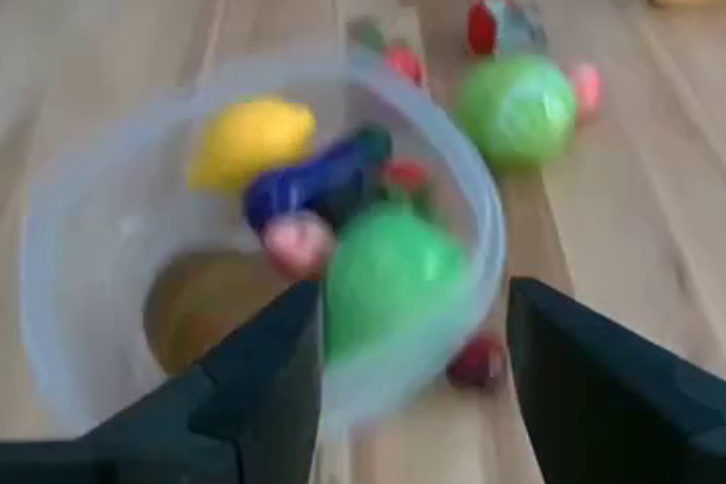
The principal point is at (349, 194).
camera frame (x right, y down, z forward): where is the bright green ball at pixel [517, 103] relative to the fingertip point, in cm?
(5.3, -5.5, 15.9)
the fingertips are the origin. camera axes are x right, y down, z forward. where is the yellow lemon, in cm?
(-5.5, -4.1, 16.7)
